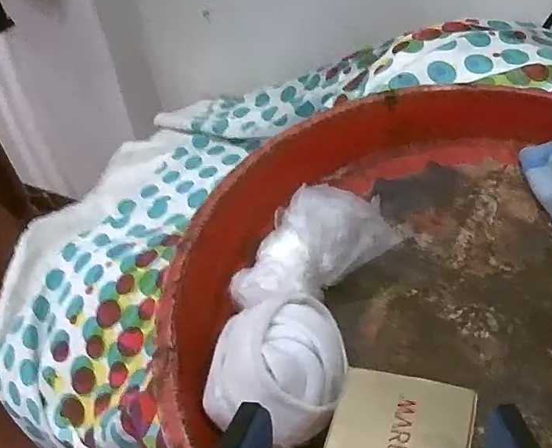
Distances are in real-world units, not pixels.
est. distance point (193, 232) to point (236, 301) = 4.0 centimeters
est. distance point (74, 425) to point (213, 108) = 48.1 centimeters
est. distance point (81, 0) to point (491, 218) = 79.8 centimeters
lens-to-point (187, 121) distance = 67.1 centimeters
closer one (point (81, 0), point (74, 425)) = point (74, 425)
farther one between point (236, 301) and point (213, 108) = point (213, 108)
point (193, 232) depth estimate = 22.4 centimeters
